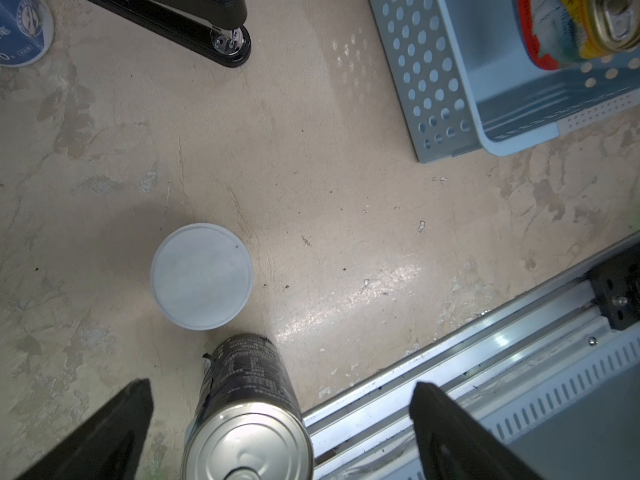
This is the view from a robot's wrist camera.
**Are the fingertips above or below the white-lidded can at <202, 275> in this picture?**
In the picture, the fingertips are below the white-lidded can at <202, 275>.

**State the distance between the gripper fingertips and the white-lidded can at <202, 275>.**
0.102 meters in a straight line.

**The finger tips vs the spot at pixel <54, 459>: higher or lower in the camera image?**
The finger tips are higher in the camera image.

